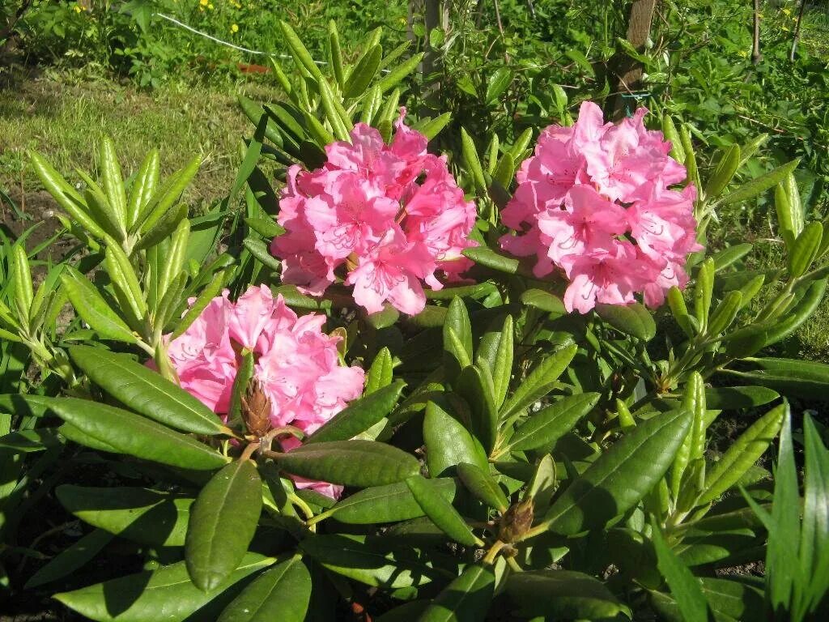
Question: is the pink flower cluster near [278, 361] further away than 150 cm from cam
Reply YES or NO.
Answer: NO

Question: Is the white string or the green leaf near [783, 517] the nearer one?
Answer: The green leaf

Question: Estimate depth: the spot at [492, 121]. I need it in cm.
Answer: 200.1 cm

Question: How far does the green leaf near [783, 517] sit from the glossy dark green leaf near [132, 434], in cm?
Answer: 39.7 cm

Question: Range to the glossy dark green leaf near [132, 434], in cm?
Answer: 79.2 cm

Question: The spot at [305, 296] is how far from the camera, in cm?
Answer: 108.9 cm

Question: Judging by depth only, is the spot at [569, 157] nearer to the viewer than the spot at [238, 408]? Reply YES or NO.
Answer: NO

